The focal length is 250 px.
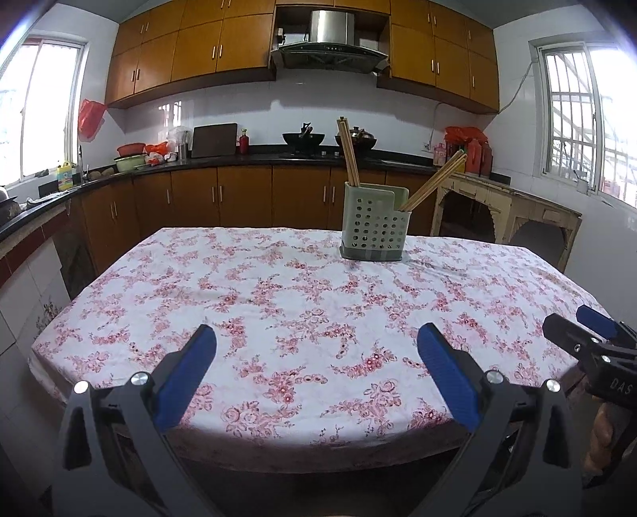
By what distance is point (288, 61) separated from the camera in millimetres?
1456

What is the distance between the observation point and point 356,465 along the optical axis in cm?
17.2

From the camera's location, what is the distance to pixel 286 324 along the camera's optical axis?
0.980 feet

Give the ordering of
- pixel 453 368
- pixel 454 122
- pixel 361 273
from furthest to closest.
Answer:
1. pixel 454 122
2. pixel 361 273
3. pixel 453 368

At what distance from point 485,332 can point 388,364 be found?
174 mm

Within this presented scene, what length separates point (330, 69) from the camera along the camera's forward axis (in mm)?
1652

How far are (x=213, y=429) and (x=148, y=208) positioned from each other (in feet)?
6.290

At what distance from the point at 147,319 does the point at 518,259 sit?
0.898 m

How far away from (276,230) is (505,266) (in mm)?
618

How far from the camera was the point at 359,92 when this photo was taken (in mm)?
1758

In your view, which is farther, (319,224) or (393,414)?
(319,224)

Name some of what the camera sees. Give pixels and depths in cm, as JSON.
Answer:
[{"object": "worn wooden side table", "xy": [510, 207], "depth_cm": 83.3}, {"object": "pale green perforated utensil holder", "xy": [374, 227], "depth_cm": 45.4}]

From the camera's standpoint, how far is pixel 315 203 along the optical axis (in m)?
1.617

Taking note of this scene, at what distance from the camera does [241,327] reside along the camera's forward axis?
28.6 cm

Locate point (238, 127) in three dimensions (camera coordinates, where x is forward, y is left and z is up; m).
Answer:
(1.840, 0.694, 1.160)

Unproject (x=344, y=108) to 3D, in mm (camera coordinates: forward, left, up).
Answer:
(1823, -237, 1310)

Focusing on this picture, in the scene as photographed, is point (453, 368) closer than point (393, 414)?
Yes

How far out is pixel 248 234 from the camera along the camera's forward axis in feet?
1.876
